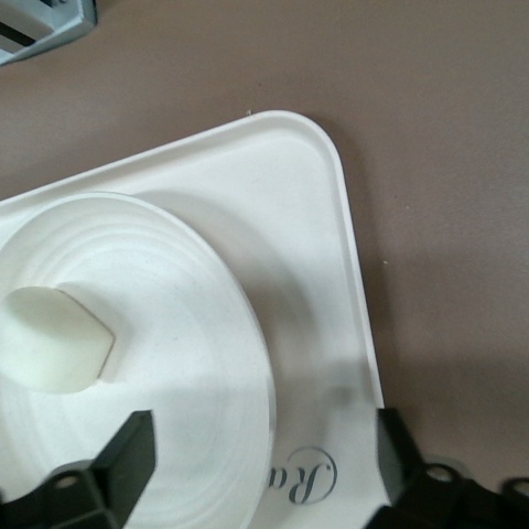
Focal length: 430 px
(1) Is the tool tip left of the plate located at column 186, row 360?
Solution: no
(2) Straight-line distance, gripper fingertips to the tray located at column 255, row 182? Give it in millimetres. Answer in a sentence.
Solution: The tray located at column 255, row 182 sits 108 mm from the gripper's fingertips.
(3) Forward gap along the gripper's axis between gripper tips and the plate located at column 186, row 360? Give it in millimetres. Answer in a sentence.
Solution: Measured along the approach axis, the fingertips are short of the plate located at column 186, row 360 by 58 mm.
